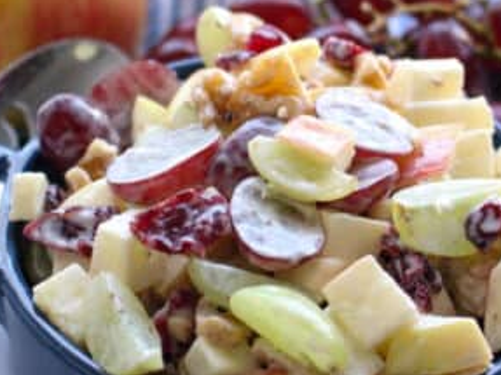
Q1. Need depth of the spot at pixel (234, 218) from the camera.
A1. As far as I can tell, the spot at pixel (234, 218) is 0.34 meters from the camera.

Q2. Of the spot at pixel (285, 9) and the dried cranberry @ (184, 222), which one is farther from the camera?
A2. Of the dried cranberry @ (184, 222) and the spot at pixel (285, 9), the one sitting further away is the spot at pixel (285, 9).

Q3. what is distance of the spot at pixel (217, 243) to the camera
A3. Relative to the camera, the spot at pixel (217, 243) sits at a depth of 0.35 meters.

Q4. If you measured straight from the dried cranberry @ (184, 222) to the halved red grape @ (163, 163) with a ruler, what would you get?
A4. The distance from the dried cranberry @ (184, 222) to the halved red grape @ (163, 163) is 0.02 meters.

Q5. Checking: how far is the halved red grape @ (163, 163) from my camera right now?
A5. As far as I can tell, the halved red grape @ (163, 163) is 0.36 meters from the camera.

